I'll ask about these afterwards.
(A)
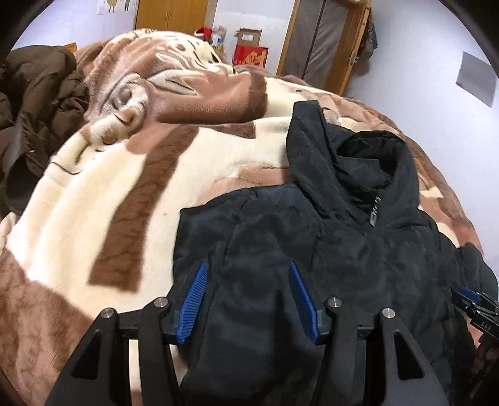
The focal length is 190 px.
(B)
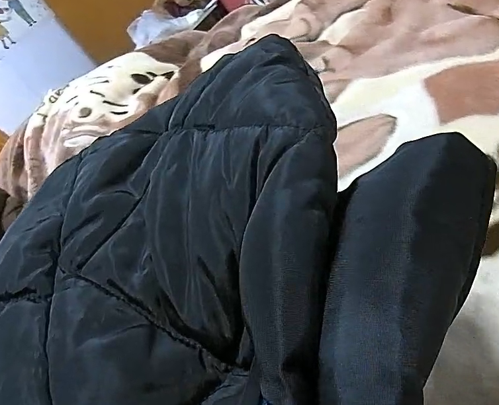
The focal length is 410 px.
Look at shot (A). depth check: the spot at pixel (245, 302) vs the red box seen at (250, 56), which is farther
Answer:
The red box seen at (250, 56).
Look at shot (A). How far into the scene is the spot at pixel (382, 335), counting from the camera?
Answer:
Approx. 5.0 centimetres.
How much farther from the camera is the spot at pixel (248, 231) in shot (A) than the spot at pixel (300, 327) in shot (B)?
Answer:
6.3 centimetres.
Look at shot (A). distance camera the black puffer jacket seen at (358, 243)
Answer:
Approx. 17.3 centimetres.
